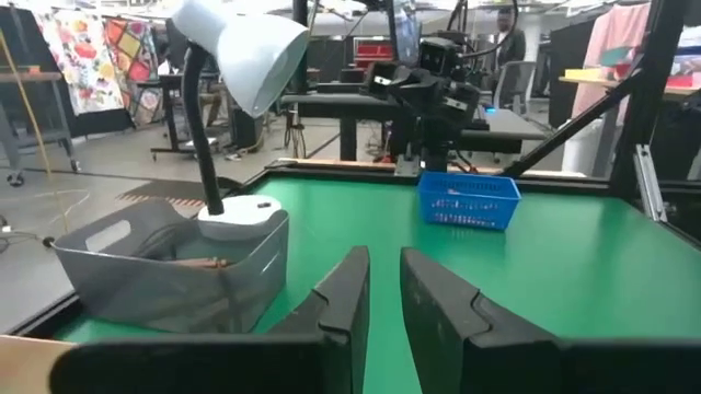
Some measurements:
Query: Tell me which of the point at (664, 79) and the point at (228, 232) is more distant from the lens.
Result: The point at (664, 79)
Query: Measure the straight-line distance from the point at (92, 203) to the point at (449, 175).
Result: 3361 millimetres
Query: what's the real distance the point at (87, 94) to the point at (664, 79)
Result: 6095 millimetres
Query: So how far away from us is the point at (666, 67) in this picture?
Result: 600 millimetres
